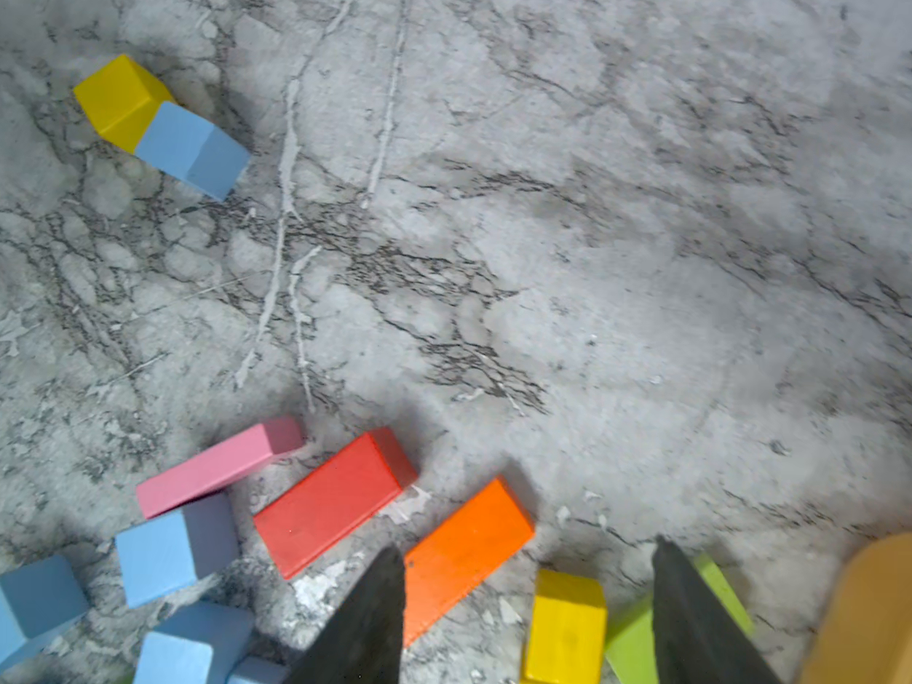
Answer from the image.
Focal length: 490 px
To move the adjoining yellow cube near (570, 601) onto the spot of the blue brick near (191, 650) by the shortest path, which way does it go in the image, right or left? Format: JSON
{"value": "left"}

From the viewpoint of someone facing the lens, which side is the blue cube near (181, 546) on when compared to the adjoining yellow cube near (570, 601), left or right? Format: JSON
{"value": "right"}

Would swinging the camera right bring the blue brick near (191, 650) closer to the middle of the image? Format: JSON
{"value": "no"}

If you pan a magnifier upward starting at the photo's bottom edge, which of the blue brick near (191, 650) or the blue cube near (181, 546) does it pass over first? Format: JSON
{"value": "the blue brick"}

